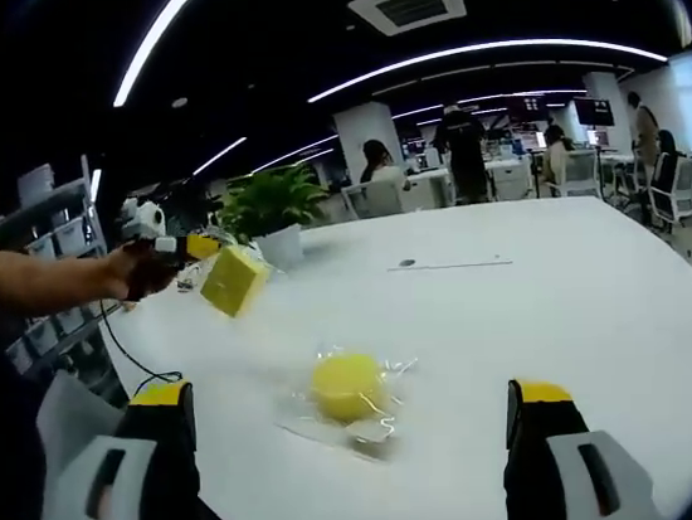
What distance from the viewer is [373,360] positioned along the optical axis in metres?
0.274

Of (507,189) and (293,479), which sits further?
(507,189)

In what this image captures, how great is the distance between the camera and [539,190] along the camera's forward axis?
252.6 cm

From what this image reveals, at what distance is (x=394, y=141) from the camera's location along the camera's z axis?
5105 millimetres

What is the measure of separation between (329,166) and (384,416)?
5.696 meters

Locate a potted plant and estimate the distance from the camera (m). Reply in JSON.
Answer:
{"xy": [271, 210], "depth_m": 0.796}

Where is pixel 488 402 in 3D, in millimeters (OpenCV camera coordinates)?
(143, 141, 209)

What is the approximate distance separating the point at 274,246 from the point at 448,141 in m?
2.312

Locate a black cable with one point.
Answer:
(142,367)

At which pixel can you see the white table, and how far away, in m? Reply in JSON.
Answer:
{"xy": [550, 299], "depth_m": 0.314}

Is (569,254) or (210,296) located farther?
(569,254)

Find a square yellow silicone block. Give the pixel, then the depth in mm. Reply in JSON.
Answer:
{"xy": [235, 280], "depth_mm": 336}

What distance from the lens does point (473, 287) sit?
42.5 cm

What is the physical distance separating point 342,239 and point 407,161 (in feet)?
15.960

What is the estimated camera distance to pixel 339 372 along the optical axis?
271 millimetres

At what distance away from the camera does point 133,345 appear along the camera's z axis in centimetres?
58.6

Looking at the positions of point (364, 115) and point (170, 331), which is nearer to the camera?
point (170, 331)

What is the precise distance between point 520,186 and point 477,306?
282.7cm

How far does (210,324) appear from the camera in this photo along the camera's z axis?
0.596m

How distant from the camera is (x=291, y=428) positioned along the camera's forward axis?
0.820 feet

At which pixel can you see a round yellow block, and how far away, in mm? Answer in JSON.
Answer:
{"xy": [347, 385], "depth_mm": 248}

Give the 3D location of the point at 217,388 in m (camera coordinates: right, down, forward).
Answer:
(-0.204, 0.199, 0.345)
